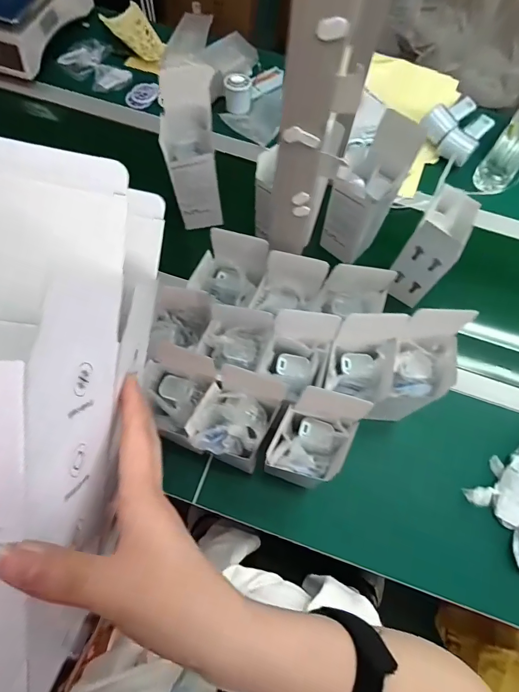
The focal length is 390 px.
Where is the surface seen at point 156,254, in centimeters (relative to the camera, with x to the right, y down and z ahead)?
(-7.0, -6.2, 26.1)

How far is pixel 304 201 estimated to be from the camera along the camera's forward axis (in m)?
0.367

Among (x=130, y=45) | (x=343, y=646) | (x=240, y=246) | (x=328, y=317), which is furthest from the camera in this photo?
(x=130, y=45)

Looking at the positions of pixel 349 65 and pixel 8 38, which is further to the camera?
pixel 8 38

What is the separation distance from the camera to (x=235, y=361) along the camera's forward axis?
0.470 metres

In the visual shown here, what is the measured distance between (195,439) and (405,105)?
0.852m

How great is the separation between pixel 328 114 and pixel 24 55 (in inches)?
33.18

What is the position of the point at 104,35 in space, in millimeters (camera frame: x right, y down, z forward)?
(-360, -723, 896)

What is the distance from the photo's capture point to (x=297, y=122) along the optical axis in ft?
0.983

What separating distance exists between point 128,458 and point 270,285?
0.327m

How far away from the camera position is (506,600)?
0.567 meters

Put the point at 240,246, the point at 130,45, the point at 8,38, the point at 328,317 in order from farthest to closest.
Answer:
the point at 130,45, the point at 8,38, the point at 240,246, the point at 328,317

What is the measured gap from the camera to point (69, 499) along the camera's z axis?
0.178 metres

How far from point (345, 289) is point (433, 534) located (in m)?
0.471

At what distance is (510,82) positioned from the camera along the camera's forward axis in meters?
1.285

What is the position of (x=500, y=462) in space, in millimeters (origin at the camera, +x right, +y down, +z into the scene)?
(371, 179, 593)

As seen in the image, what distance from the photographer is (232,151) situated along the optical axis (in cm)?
64.4

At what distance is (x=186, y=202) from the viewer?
0.664m

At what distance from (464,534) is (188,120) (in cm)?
78.3

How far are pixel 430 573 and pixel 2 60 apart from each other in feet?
4.228

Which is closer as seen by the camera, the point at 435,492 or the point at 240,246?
the point at 240,246

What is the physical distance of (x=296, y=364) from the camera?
476 mm

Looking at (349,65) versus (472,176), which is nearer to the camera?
(349,65)
